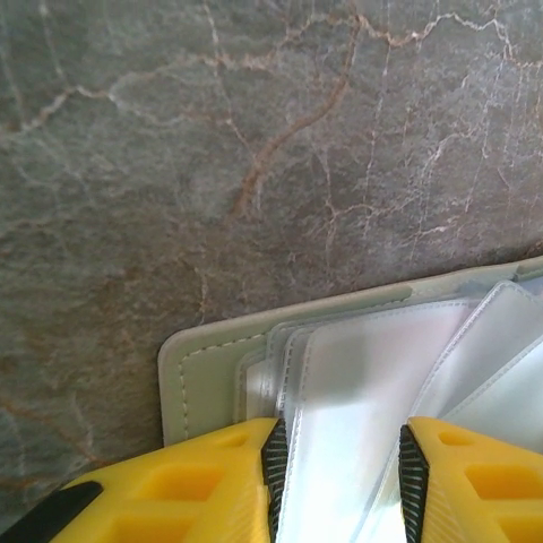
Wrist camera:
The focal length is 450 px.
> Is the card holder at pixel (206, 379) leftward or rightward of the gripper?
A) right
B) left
B)
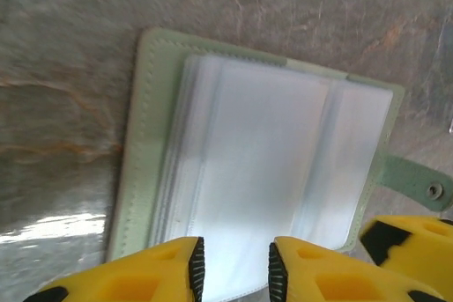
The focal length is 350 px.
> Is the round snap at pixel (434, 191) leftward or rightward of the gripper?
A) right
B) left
A)
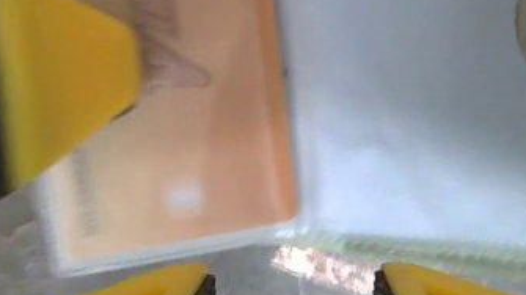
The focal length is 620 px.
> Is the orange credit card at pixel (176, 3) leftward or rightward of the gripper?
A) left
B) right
A)
